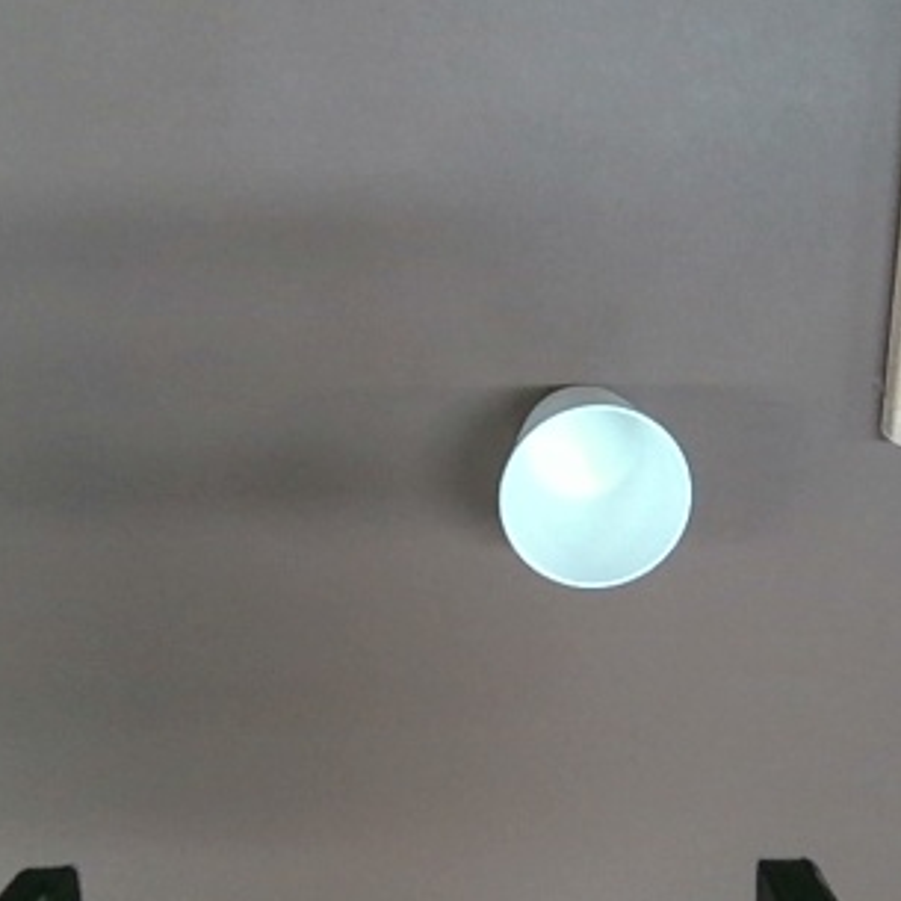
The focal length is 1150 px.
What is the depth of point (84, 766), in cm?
58.4
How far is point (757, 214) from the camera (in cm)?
50.5
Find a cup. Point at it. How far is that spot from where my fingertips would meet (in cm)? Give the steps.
Where the fingertips would meet: pixel (418, 878), depth: about 16.4 cm
Cup: pixel (595, 480), depth: about 52.0 cm
Ahead = object depth - fingertip depth = 52.0 - 16.4 = 35.6 cm
Right of the fingertips: about 5.7 cm
Down from the fingertips: about -5.2 cm
Straight-line distance = sqrt(ahead^2 + right^2 + down^2) = sqrt(35.6^2 + 5.7^2 + (-5.2)^2) = 36.4 cm
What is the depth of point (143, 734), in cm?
57.9
